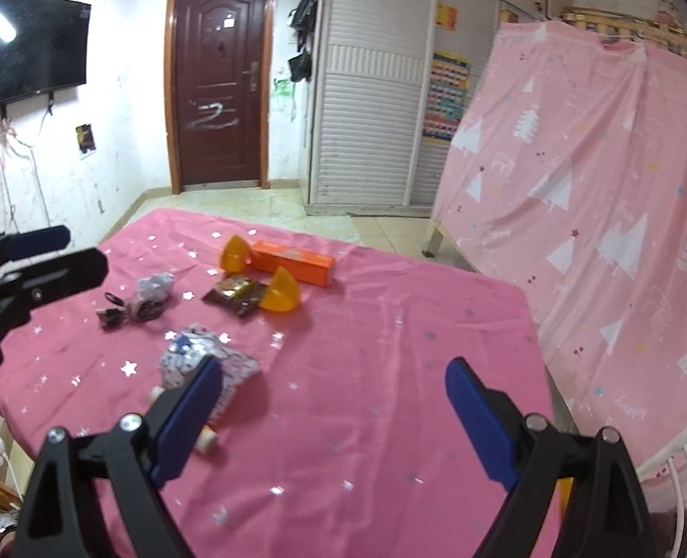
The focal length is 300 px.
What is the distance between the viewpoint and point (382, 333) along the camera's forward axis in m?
0.268

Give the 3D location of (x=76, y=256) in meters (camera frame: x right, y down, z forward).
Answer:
(-0.113, -0.010, 0.089)

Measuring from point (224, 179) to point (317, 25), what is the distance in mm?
1580

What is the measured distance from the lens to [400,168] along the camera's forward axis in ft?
6.763

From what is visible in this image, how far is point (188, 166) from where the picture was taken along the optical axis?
2.294 meters

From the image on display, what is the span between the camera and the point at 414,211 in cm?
228.5

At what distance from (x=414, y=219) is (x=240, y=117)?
65.93 inches

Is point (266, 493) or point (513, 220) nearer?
point (266, 493)

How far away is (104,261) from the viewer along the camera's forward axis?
0.104m

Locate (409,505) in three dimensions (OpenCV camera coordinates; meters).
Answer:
(0.042, 0.142, 0.145)

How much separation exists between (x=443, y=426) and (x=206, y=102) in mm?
2694

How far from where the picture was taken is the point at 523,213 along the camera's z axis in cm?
107.9

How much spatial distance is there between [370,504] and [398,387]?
0.319 feet

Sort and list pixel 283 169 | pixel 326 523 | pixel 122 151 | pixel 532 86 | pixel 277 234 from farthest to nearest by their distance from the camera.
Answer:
pixel 283 169 → pixel 122 151 → pixel 532 86 → pixel 277 234 → pixel 326 523

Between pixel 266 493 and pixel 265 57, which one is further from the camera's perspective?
pixel 265 57

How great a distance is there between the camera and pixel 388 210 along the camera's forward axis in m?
2.229

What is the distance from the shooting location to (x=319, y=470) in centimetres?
16.2

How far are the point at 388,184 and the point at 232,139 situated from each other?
4.523 feet

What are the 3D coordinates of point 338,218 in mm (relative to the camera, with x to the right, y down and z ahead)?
(-36, -439, 2143)

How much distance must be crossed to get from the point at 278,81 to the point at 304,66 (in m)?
0.596

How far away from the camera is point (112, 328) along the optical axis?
0.225 meters

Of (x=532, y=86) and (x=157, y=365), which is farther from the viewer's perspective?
(x=532, y=86)

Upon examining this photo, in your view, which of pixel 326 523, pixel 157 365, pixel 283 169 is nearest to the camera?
pixel 326 523
